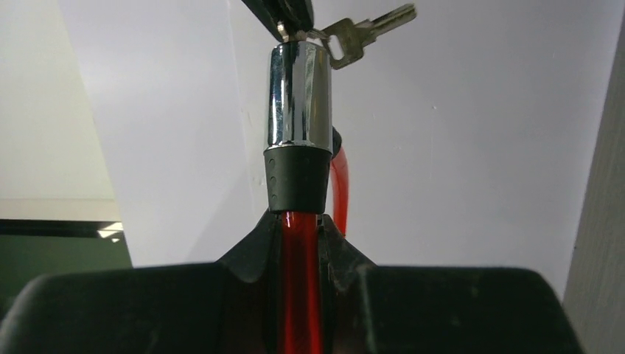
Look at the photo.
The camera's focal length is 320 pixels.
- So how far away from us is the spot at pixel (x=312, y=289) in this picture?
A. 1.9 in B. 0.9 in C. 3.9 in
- C
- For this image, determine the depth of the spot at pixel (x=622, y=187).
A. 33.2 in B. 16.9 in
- B
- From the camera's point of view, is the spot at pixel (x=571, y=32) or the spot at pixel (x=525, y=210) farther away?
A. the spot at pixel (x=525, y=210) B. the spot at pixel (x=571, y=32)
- A
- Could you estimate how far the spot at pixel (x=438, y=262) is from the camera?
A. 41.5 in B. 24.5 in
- B
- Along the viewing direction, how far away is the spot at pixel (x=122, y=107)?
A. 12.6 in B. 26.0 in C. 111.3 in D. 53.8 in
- B
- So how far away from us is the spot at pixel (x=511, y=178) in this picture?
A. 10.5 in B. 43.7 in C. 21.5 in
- C
